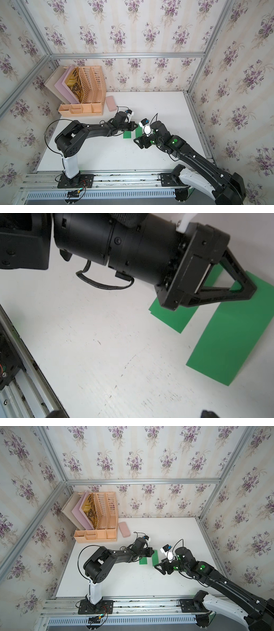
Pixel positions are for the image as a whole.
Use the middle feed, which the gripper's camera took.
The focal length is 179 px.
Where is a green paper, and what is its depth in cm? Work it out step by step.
Position in the image: (236, 331)
Opposite edges: (213, 314), (257, 342)
Apparent size = sqrt((257 - 213)^2 + (342 - 314)^2) = 52 px
Real size ≈ 6.0 cm
Depth = focal length * real size / apparent size = 179 * 6.0 / 52 = 20.7 cm
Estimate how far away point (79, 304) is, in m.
0.366
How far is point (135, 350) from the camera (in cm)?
28.7
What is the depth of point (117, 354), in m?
0.297
